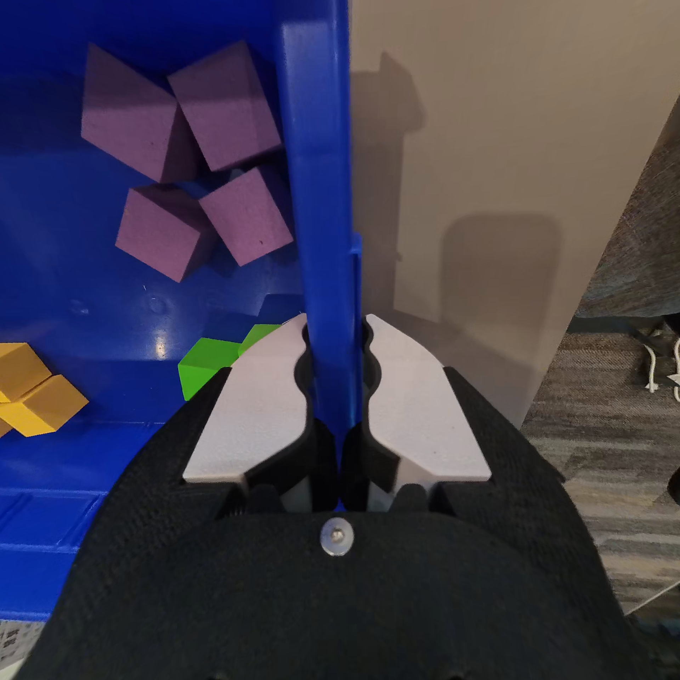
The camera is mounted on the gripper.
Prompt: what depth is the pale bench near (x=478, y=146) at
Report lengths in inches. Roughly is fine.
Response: Around 4 in

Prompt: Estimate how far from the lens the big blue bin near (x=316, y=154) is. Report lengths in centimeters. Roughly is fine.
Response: Around 7 cm

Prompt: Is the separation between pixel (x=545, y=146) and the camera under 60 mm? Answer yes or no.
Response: No

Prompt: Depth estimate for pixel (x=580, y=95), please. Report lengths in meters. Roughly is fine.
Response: Around 0.10 m

